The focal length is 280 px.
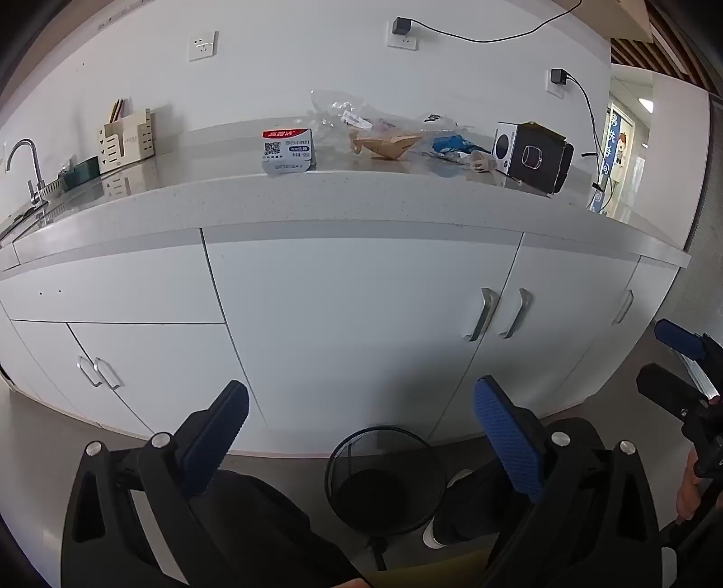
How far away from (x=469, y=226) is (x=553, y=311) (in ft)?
0.930

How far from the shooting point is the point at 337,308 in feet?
1.163

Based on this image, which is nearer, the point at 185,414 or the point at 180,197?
the point at 180,197

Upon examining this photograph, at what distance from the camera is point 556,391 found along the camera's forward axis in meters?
0.665

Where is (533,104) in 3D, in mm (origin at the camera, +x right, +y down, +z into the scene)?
(596, -686, 632)

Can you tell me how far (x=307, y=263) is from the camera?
1.002 ft

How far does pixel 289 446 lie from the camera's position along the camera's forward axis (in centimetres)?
60.9

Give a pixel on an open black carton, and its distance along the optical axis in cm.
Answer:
[536,156], 27.4 cm

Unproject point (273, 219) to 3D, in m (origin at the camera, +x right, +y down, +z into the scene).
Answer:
(-0.086, -0.081, 0.252)

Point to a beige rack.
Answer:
(127, 140)

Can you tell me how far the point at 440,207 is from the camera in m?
0.260

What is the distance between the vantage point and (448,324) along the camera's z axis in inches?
15.82

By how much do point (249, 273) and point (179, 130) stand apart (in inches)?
28.28

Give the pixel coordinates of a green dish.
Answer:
(84, 172)

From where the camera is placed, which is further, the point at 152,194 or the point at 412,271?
the point at 412,271

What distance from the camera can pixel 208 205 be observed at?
0.755 feet

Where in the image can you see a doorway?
(633, 149)

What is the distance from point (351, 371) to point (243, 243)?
26.4 cm

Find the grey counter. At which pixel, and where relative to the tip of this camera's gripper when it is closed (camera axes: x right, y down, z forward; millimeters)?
(344, 194), offset (-16, -135, 113)

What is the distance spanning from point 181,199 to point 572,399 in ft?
3.937

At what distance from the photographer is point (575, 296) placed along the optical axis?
411 millimetres

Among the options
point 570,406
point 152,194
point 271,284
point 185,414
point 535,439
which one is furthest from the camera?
point 570,406

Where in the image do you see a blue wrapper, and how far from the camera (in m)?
[452,144], 0.396 m
